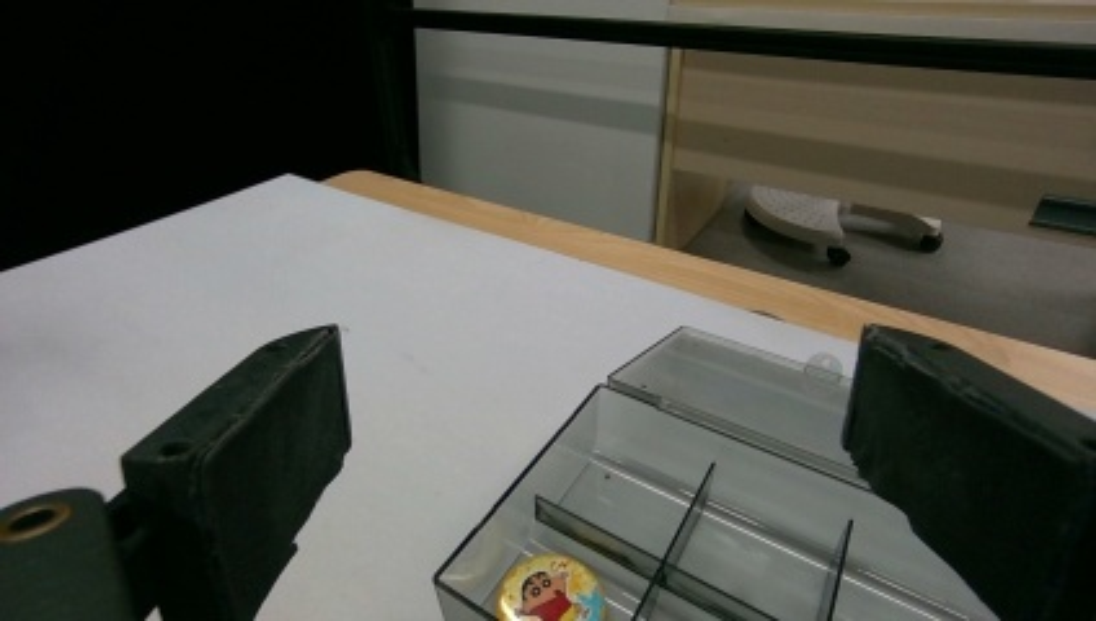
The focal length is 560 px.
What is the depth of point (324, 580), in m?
0.236
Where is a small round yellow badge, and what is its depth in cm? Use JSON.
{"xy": [549, 586], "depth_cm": 22.3}
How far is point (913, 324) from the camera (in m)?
0.421
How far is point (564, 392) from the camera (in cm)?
33.3
